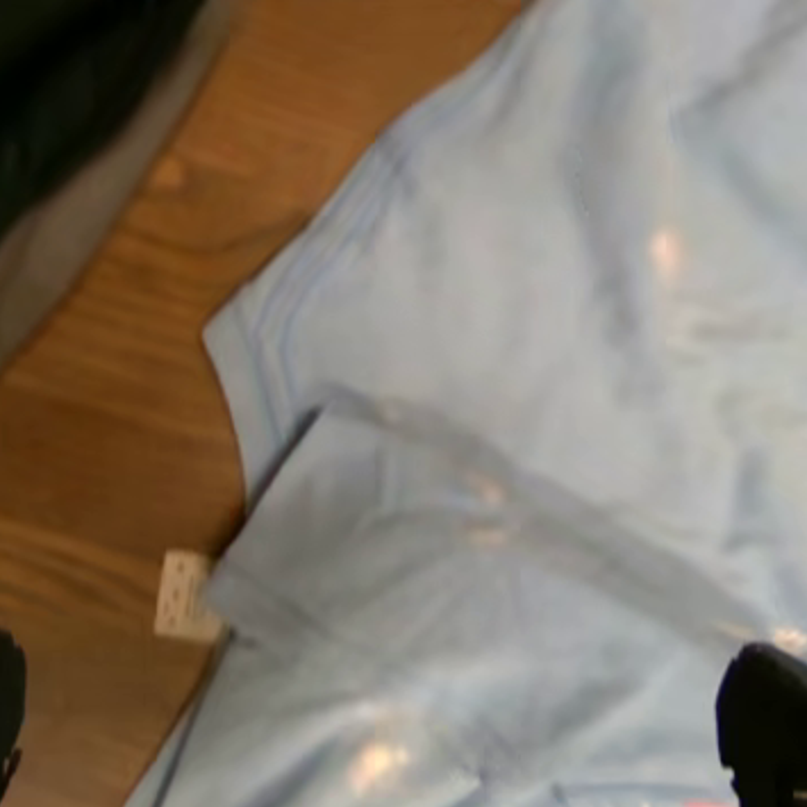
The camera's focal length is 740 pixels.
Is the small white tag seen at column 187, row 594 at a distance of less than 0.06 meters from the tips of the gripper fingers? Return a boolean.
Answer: false
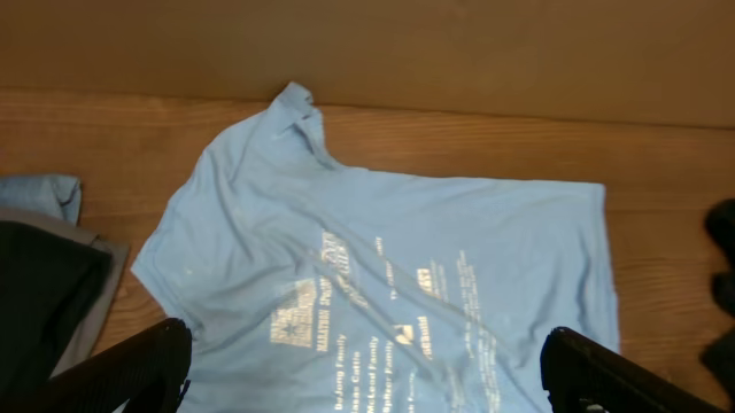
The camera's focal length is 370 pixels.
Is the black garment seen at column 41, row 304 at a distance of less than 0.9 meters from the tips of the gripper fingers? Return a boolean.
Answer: true
